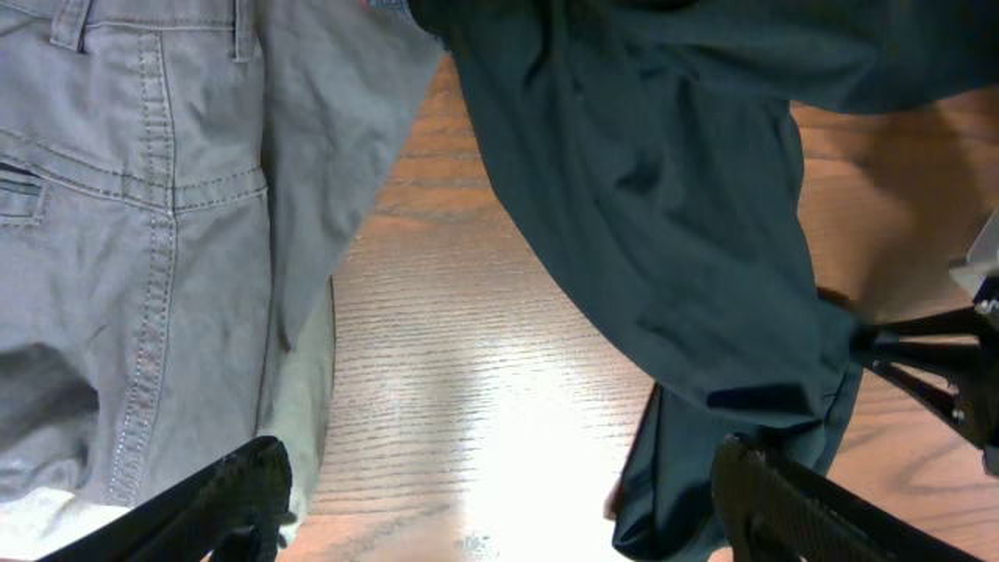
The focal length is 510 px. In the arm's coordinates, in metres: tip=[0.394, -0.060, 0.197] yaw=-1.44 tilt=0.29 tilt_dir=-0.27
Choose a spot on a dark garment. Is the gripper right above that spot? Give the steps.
Dark garment: pixel (629, 94)
Going straight down, the gripper lands at: (461, 272)
Offset right in the image: about 0.090 m
Offset up in the image: about 0.099 m
Image right, in the arm's axes = (cos(yaw), sin(yaw)) = (cos(-1.44), sin(-1.44)) = (0.130, -0.991)
Image up, in the arm's axes = (-sin(yaw), cos(yaw)) = (0.991, 0.130)
Move = offset right * image right + offset up * image up = 0.090 * (0.130, -0.991) + 0.099 * (0.991, 0.130) = (0.110, -0.076) m
Target = tip + move = (0.394, -0.060) + (0.110, -0.076) = (0.504, -0.136) m
Length of the move = sqrt(0.110^2 + (-0.076)^2) = 0.134 m
Lined up (within 0.02 m)? 0.134 >= 0.02, so no
